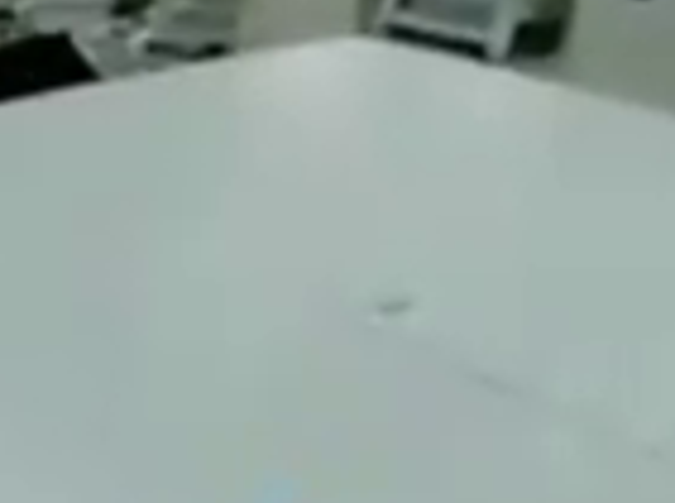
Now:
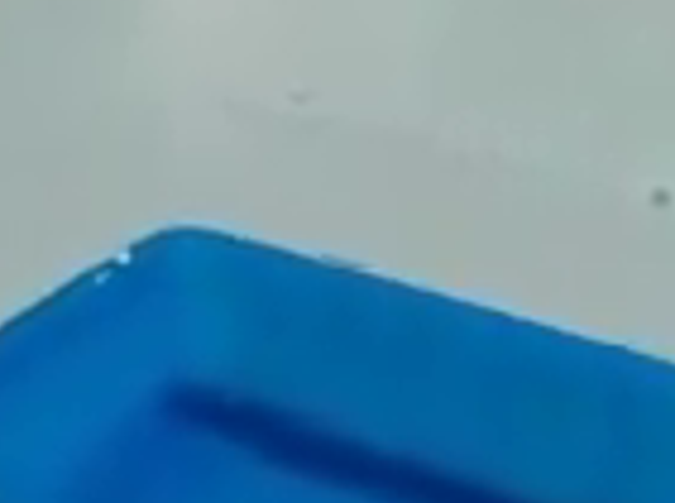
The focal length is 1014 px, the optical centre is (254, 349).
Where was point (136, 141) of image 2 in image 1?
[216, 339]
